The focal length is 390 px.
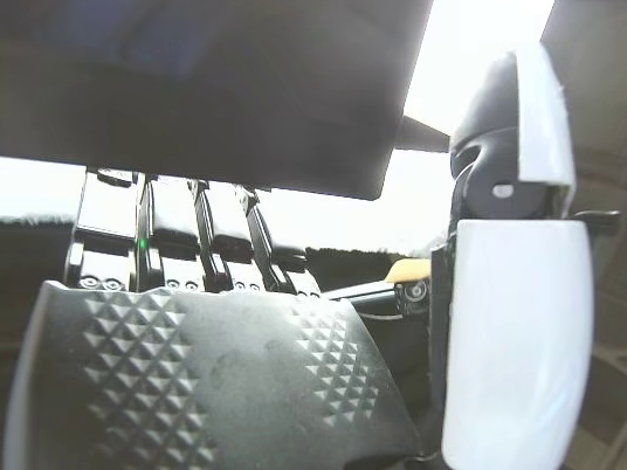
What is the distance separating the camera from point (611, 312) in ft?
5.959

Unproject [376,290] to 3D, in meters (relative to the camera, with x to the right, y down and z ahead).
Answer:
(0.078, 0.070, 0.483)

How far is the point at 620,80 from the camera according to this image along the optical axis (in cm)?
163.9

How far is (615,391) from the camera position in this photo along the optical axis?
178.1 centimetres

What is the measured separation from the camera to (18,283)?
1.746 ft

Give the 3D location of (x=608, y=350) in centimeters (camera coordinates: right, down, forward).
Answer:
(145.8, 56.3, 181.2)

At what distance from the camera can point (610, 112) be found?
5.547ft

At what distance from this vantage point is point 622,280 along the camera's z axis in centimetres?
178.0

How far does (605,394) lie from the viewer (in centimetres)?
181.3

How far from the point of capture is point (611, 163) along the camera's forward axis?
1729mm

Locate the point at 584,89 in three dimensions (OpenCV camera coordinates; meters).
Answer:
(1.197, -0.644, 1.736)

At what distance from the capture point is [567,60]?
1.767m
